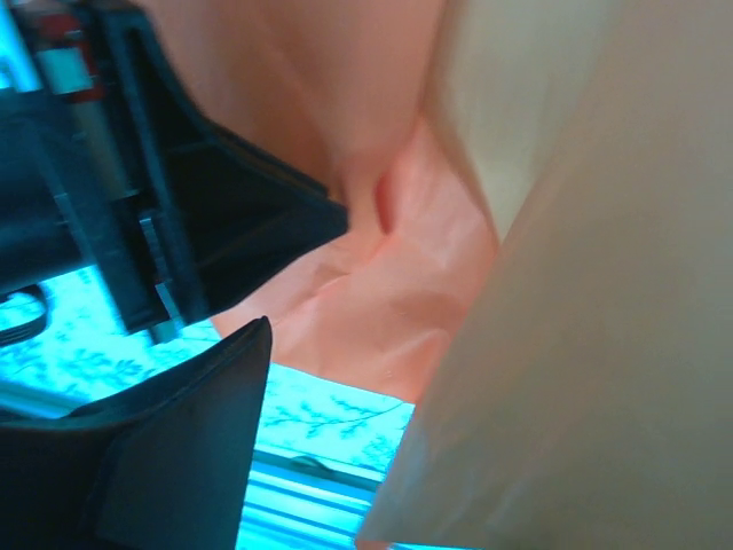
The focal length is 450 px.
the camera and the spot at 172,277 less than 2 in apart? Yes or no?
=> no
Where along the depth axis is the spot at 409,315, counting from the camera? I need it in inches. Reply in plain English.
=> The spot at 409,315 has a depth from the camera of 9.5 in.
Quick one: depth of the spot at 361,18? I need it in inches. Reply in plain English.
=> The spot at 361,18 lies at roughly 7.2 in from the camera.
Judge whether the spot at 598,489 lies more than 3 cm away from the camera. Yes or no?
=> yes
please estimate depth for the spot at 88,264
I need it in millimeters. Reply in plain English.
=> The camera is separated from the spot at 88,264 by 136 mm.
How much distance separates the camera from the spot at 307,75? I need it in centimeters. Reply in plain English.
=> Relative to the camera, the spot at 307,75 sits at a depth of 19.9 cm.
